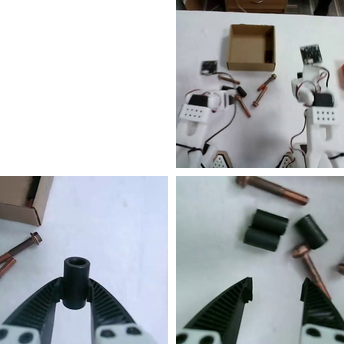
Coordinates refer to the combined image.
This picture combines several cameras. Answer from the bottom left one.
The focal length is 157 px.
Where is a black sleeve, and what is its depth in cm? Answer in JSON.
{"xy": [76, 267], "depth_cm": 11.5}
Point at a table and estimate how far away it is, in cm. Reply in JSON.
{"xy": [122, 228], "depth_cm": 24.8}
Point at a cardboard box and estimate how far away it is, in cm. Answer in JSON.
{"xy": [6, 209], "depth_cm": 20.2}
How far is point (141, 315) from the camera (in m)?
0.22
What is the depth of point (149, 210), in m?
0.26
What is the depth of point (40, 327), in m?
0.08
